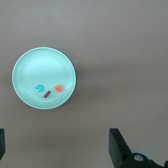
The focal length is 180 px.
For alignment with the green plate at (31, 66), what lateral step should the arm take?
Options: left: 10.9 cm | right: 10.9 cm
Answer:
left: 10.9 cm
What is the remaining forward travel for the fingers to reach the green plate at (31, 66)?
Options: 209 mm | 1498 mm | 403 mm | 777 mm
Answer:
403 mm
